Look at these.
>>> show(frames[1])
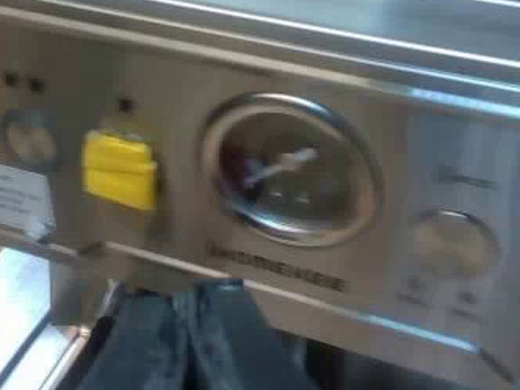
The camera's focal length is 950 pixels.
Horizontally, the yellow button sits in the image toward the left.
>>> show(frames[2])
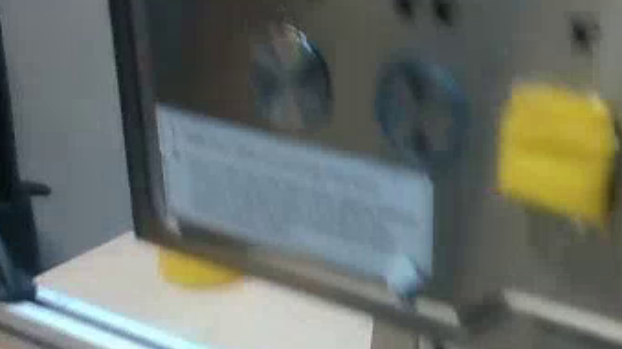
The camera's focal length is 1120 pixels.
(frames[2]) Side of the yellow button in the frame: right.
